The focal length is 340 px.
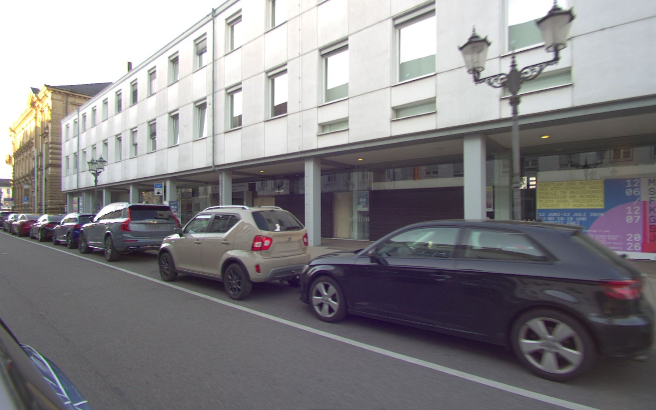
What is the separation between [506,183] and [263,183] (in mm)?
16417

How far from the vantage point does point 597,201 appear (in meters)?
9.80

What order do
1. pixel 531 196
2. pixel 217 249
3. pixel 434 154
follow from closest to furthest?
1. pixel 217 249
2. pixel 434 154
3. pixel 531 196

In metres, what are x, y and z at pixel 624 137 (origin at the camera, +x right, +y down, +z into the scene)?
(8.62, -1.85, 9.75)

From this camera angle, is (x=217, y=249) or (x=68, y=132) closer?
(x=217, y=249)

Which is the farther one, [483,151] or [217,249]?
[483,151]

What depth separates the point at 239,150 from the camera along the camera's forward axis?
16176mm

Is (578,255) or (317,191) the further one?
(317,191)

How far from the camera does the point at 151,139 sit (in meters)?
23.5

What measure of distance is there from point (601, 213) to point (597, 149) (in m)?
2.99

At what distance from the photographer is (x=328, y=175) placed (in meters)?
19.0

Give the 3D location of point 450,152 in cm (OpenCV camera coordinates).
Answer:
(459, -179, 1228)

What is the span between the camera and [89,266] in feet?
30.4

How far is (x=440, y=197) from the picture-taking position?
1289 centimetres

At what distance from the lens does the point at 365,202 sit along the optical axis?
15345 millimetres

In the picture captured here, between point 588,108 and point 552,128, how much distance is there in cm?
137

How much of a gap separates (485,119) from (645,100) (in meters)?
3.06

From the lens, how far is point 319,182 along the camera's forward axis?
45.3 ft

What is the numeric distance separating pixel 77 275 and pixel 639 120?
13.7 meters

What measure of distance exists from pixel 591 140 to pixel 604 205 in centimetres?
195

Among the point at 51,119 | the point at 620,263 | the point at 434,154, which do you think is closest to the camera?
the point at 620,263

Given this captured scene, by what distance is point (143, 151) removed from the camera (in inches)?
934

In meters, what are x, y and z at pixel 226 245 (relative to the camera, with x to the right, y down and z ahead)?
(-1.69, 0.71, 5.96)
